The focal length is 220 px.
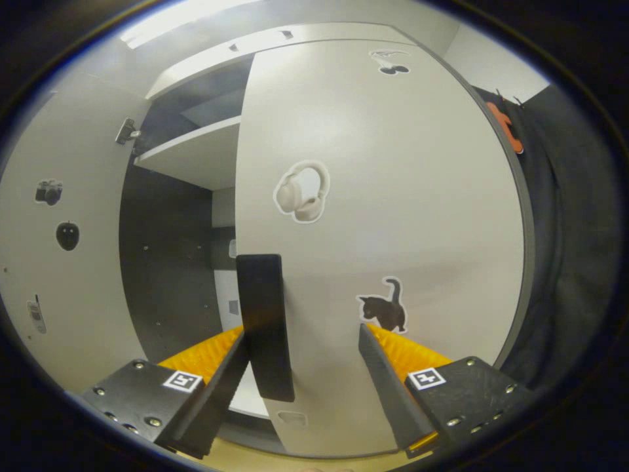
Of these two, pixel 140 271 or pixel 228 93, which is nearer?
pixel 140 271

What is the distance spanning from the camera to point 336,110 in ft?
0.503

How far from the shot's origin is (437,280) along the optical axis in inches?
5.25

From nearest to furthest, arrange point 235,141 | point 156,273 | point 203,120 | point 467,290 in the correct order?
point 467,290 < point 235,141 < point 156,273 < point 203,120

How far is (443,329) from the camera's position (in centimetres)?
12.9

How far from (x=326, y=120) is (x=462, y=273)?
0.582 ft

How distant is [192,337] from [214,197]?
0.371 metres

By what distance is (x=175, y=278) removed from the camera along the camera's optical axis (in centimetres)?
32.6

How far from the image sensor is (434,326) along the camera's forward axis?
0.131 m

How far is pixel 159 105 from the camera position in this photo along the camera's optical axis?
0.798ft

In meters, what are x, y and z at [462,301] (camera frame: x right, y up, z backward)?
(0.117, -0.057, -0.128)

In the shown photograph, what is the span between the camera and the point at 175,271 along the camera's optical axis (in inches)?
12.95

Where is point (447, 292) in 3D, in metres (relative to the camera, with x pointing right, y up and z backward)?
(0.102, -0.048, -0.131)

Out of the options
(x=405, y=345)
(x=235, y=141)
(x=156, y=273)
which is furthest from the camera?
(x=156, y=273)

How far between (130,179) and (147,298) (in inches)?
8.87

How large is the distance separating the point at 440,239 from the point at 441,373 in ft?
0.342

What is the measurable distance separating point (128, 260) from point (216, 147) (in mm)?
238

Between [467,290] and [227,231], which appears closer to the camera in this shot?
[467,290]

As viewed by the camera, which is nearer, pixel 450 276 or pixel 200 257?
pixel 450 276

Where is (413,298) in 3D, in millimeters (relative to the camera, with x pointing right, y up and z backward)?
(73, -51, -136)

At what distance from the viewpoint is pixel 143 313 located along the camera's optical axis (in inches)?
9.21

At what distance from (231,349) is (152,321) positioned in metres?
0.277

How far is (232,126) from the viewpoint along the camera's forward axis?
0.674ft
